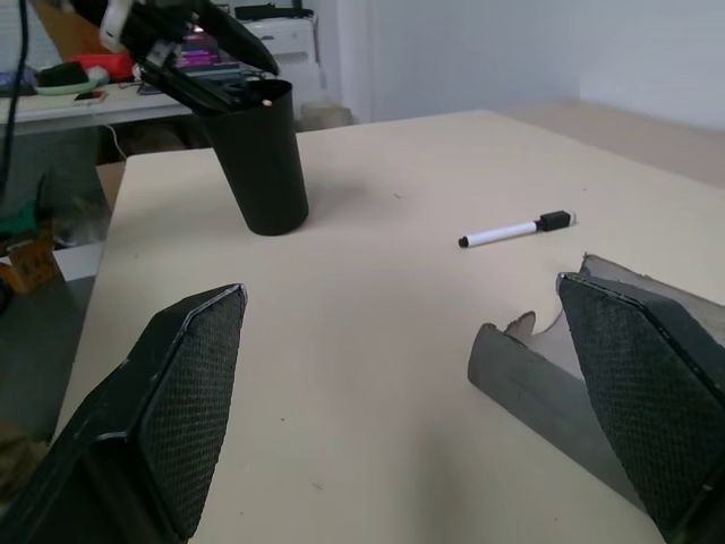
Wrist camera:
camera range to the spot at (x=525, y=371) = 0.202 m
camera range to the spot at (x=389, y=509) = 0.181 m
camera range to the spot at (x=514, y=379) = 0.208 m
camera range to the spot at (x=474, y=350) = 0.223 m
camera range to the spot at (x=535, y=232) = 0.381 m
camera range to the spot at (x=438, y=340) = 0.267 m
